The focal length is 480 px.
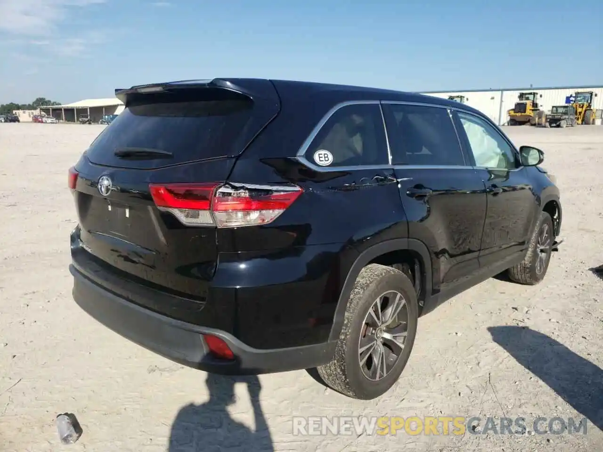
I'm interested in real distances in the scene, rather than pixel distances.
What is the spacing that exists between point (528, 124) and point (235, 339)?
168 ft

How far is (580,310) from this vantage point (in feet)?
14.2

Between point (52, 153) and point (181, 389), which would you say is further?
point (52, 153)

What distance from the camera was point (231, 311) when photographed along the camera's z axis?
2254 millimetres

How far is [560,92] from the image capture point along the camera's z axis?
62312 mm

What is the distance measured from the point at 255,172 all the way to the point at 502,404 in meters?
2.14

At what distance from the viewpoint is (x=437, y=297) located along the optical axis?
3.42m

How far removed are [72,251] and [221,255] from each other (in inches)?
60.7

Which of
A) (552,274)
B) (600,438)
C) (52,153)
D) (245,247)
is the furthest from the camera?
(52,153)

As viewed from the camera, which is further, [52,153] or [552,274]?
[52,153]

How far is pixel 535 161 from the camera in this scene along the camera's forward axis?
473 cm

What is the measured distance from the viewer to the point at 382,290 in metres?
2.86

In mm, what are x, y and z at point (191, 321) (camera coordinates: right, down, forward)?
(-539, 467, 2330)

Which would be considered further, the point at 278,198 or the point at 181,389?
the point at 181,389

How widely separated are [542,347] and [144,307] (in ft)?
9.79

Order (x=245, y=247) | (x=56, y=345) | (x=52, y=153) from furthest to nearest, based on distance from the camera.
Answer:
(x=52, y=153)
(x=56, y=345)
(x=245, y=247)

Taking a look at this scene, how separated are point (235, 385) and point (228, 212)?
1410 mm

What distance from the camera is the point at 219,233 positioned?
2.23m

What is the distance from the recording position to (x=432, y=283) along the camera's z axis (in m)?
3.33

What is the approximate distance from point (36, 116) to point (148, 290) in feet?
260

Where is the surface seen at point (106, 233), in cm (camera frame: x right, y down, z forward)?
(-116, 4, 283)

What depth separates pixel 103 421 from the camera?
2.73m

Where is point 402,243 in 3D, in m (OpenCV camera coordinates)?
(0.63, 0.11, 2.95)
